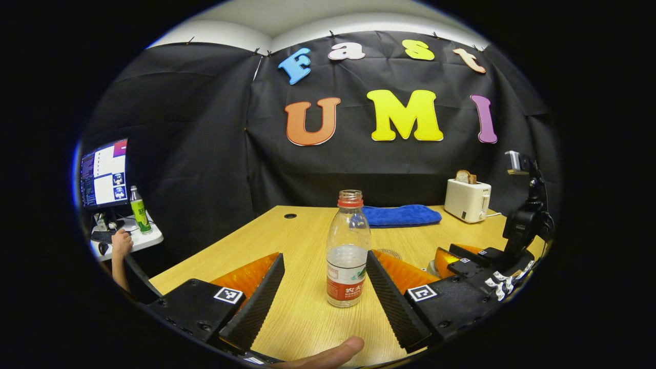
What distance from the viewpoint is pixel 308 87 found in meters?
0.690

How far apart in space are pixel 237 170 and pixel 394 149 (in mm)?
723

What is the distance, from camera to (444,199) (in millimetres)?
602

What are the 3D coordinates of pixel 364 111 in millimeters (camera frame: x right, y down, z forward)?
(164, -374, 637)

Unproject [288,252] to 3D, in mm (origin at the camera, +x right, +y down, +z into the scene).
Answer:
(-94, 182, 355)

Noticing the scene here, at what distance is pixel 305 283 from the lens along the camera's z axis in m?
0.248

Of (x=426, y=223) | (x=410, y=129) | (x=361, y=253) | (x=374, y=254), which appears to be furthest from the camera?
(x=410, y=129)

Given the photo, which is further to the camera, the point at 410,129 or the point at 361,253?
the point at 410,129

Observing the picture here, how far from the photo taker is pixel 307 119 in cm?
70.3

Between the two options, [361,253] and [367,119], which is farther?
[367,119]

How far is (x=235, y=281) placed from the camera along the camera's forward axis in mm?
82

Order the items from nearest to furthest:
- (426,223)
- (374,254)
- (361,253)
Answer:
(374,254) → (361,253) → (426,223)

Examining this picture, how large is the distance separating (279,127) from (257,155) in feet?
0.633

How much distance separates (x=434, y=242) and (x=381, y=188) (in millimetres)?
363

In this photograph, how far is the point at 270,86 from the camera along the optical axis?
70.3 centimetres

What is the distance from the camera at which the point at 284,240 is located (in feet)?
1.366

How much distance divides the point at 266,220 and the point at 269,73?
3.012 ft

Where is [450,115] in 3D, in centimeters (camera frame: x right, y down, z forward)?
(55.3, -36.2, 50.0)

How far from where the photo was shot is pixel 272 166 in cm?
75.3

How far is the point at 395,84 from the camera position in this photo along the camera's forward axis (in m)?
0.563

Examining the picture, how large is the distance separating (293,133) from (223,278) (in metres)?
0.731

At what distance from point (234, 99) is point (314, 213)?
2.525 feet

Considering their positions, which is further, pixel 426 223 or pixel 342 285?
pixel 426 223
